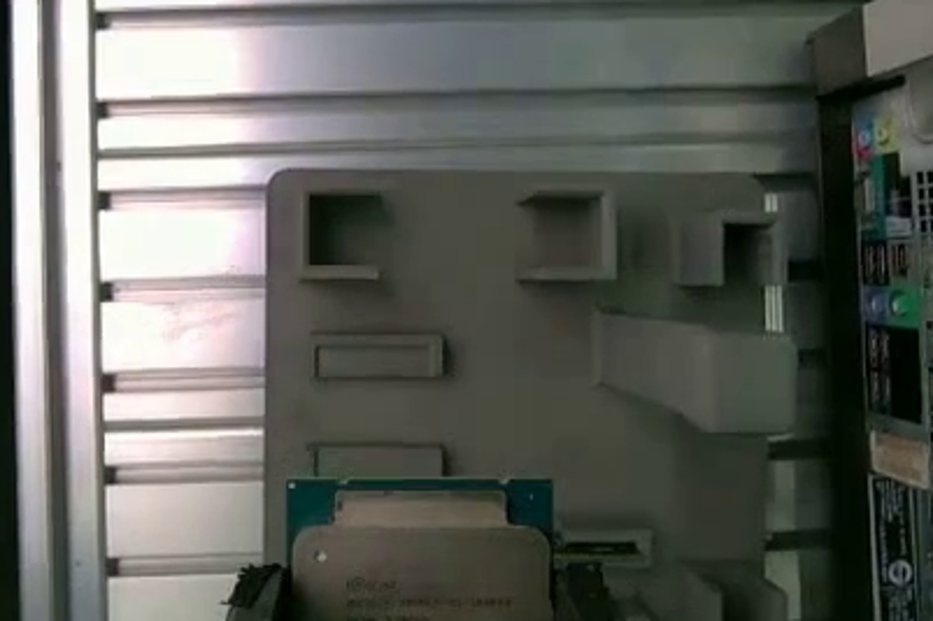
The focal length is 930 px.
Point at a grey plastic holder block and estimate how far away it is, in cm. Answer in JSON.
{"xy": [729, 380], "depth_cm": 26.0}
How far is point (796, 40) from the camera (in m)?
0.409
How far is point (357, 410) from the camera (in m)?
0.389
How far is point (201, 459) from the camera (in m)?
0.399
